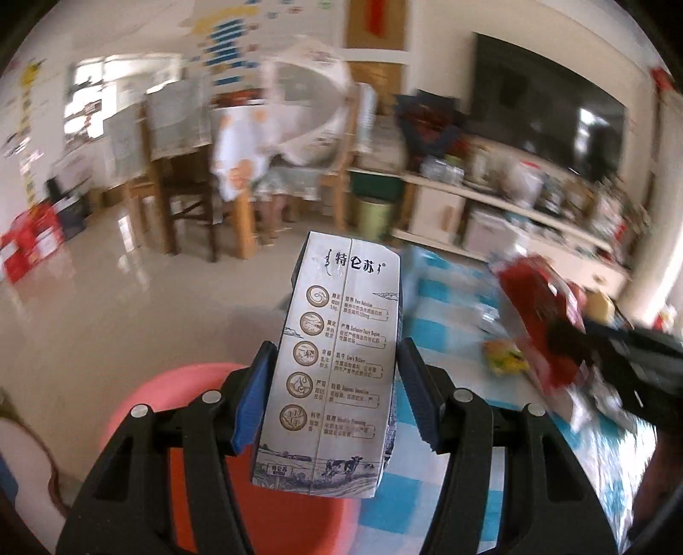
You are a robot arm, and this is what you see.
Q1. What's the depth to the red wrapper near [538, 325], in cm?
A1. 11.4 centimetres

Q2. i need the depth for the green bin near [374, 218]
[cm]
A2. 150.7 centimetres

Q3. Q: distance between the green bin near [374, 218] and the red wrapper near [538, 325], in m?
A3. 1.448 metres

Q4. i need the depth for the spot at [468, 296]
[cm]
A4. 42.1 centimetres

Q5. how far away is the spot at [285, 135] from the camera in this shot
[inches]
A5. 40.8 inches

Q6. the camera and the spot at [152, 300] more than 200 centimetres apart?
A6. no

